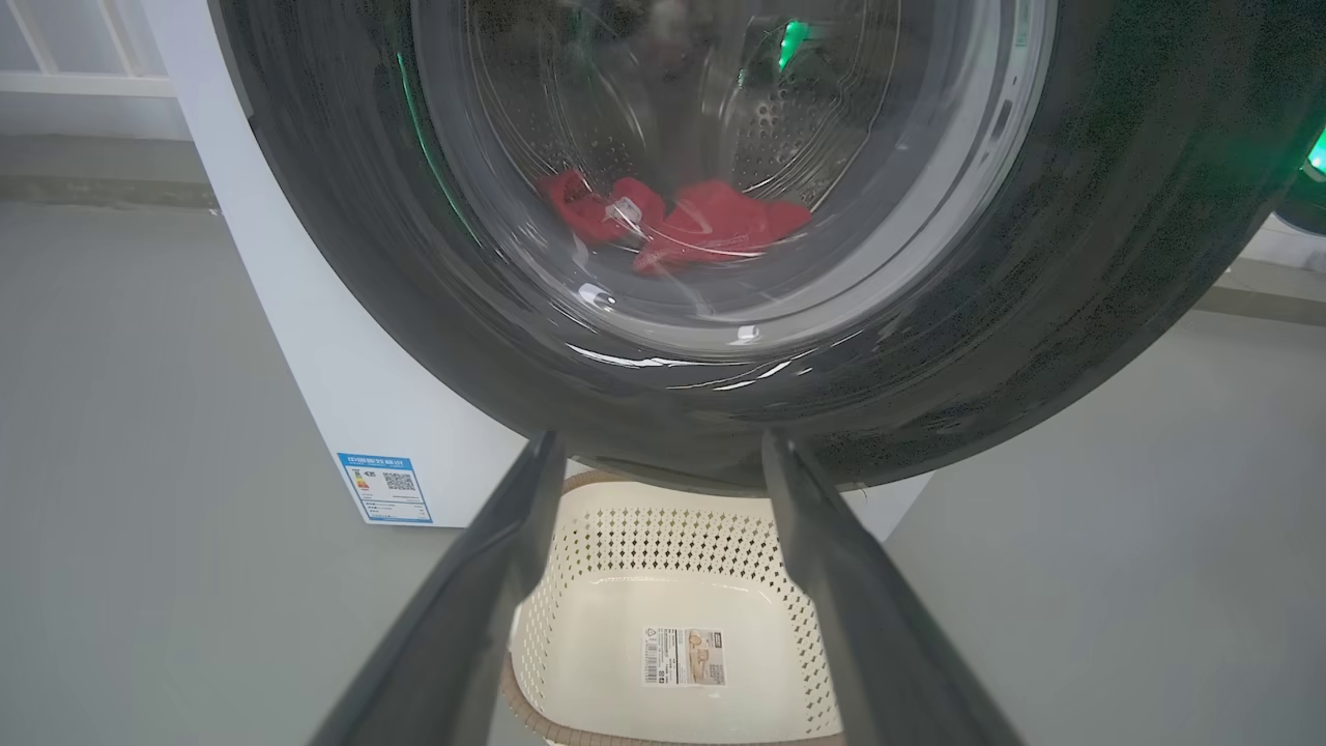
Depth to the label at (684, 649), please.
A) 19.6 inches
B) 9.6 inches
A)
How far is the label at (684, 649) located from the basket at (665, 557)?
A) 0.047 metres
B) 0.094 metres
B)
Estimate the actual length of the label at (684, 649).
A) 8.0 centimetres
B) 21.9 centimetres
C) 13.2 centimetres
A)
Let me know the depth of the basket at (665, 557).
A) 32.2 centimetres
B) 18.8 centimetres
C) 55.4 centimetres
C)
